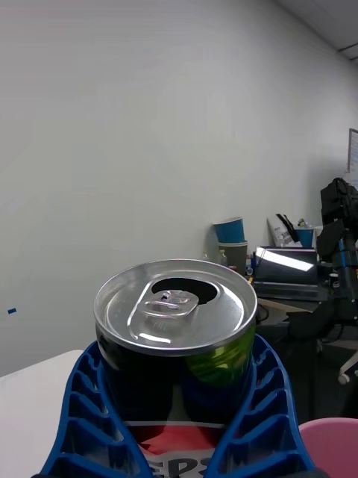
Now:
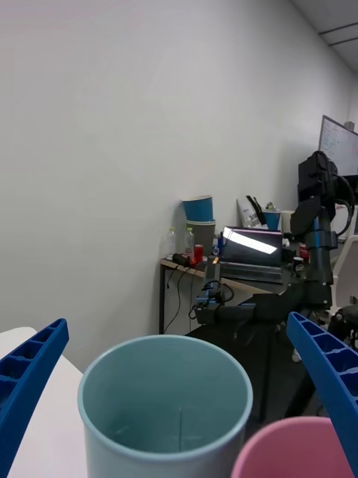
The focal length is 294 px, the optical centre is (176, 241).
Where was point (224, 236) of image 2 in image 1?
[257, 255]
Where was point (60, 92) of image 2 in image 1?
[98, 136]
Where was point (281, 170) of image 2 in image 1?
[311, 186]
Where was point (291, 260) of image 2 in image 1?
[327, 277]
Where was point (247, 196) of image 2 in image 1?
[277, 215]
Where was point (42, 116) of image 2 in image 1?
[83, 158]
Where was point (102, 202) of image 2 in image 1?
[138, 231]
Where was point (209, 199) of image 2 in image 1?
[240, 220]
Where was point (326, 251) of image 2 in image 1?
[353, 269]
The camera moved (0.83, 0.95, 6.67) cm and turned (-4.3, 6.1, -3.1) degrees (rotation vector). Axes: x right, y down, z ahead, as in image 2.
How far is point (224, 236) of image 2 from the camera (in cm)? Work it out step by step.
Same point in image 1: (257, 255)
Lens distortion: small
Without the rotation = (257, 255) rotated by (4.3, -6.1, 3.1) degrees = (224, 236)
Shift in x = 224 - 224 = 0 px, too small to triangulate
Estimated depth ≈ 181.2 cm
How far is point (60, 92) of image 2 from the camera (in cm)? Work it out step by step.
Same point in image 1: (98, 136)
Lens distortion: small
Without the rotation = (98, 136) rotated by (4.3, -6.1, 3.1) degrees = (67, 101)
Shift in y = 101 - 92 = 9 px, too small to triangulate
Estimated depth ≈ 124.8 cm
